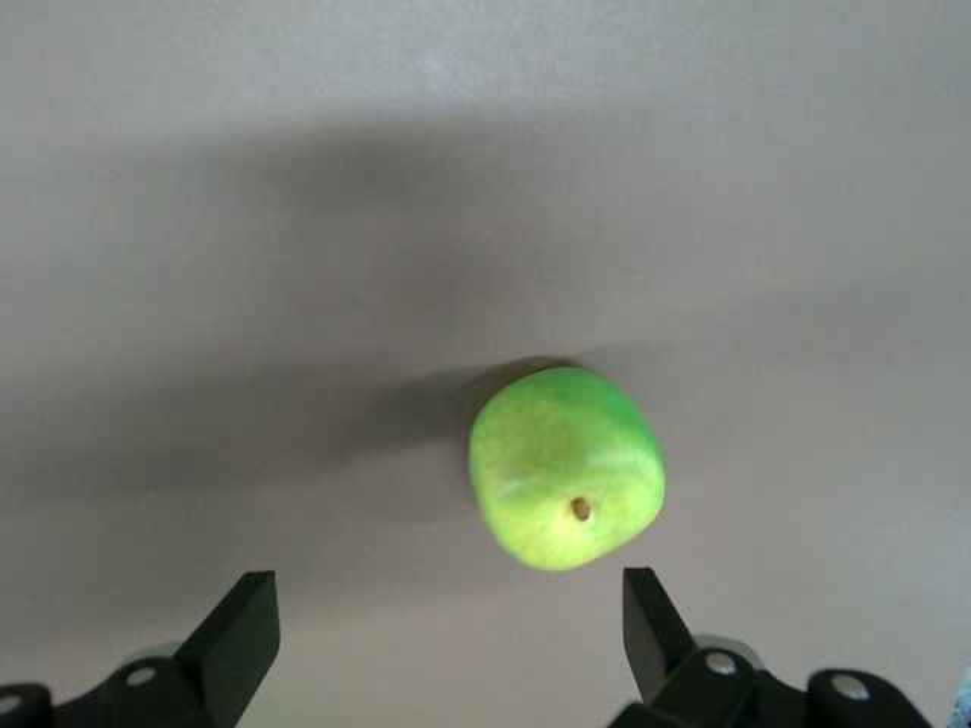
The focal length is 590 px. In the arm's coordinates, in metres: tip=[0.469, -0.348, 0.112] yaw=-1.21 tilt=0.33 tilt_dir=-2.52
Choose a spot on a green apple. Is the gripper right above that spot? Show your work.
Green apple: at (565, 458)
Where the gripper would land: (440, 389)
Offset right in the image: about 0.045 m
Offset up in the image: about 0.000 m
Image right, in the arm's axes = (cos(yaw), sin(yaw)) = (cos(-1.21), sin(-1.21)) = (0.353, -0.936)
Image up, in the arm's axes = (-sin(yaw), cos(yaw)) = (0.936, 0.353)
Move = offset right * image right + offset up * image up = 0.045 * (0.353, -0.936) + 0.000 * (0.936, 0.353) = (0.016, -0.042) m
Target = tip + move = (0.469, -0.348) + (0.016, -0.042) = (0.485, -0.390) m
Distance to move = sqrt(0.016^2 + (-0.042)^2) = 0.045 m
Lined up (within 0.02 m)? 0.045 >= 0.02, so no
